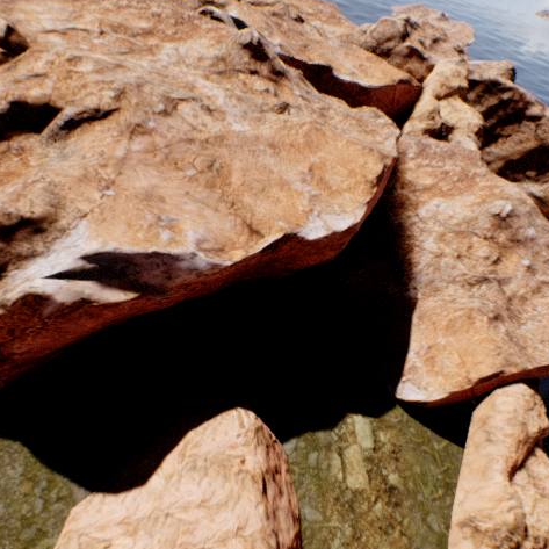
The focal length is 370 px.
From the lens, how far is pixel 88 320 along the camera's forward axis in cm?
1369

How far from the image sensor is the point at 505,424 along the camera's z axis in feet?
70.3

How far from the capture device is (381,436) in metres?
21.9

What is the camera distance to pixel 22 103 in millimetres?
19984

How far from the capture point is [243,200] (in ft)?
67.5

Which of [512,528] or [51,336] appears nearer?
[51,336]

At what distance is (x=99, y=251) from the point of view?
1419 centimetres

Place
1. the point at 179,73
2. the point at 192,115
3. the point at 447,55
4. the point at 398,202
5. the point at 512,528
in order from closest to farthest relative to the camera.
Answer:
the point at 512,528 < the point at 192,115 < the point at 179,73 < the point at 398,202 < the point at 447,55

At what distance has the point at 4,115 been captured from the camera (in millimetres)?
19313

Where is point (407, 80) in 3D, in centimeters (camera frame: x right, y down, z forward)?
(1701, -2442, 4975)

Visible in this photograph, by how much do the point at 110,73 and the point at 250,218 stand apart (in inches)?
498

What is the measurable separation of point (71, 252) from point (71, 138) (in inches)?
369

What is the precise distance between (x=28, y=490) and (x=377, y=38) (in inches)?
2869

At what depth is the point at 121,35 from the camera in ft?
108

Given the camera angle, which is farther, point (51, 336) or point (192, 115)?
point (192, 115)

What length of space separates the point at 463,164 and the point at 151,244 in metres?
35.2

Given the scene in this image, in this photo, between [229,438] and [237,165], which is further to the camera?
[237,165]

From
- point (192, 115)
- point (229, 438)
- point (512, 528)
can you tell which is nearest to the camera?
point (229, 438)

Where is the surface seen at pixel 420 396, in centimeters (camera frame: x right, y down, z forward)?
(967, 814, 2393)

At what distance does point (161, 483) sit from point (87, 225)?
10534mm

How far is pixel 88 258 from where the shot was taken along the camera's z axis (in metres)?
13.8

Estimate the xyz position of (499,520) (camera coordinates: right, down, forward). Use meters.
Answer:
(11.82, 12.95, 18.40)

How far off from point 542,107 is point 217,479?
6748cm
